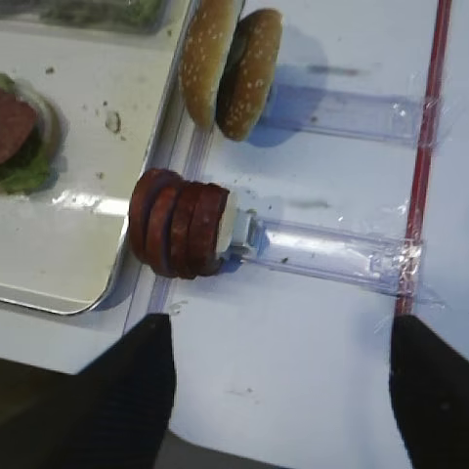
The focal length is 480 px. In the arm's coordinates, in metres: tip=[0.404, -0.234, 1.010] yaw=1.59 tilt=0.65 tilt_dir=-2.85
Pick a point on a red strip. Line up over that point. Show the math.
Red strip: at (440, 39)
Where the gripper would land: (341, 344)
Offset right in the image ~ 0.079 m
Offset up in the image ~ 0.226 m
Image right, in the arm's axes = (cos(yaw), sin(yaw)) = (cos(1.59), sin(1.59)) = (-0.019, 1.000)
Image up, in the arm's axes = (-sin(yaw), cos(yaw)) = (-1.000, -0.019)
Move = offset right * image right + offset up * image up = 0.079 * (-0.019, 1.000) + 0.226 * (-1.000, -0.019) = (-0.228, 0.075) m
Target = tip + move = (0.404, -0.234) + (-0.228, 0.075) = (0.176, -0.159) m
Length of the move = sqrt((-0.228)**2 + 0.075**2) = 0.240 m
Lined up before moving (within 0.02 m)? 0.240 >= 0.02, so no
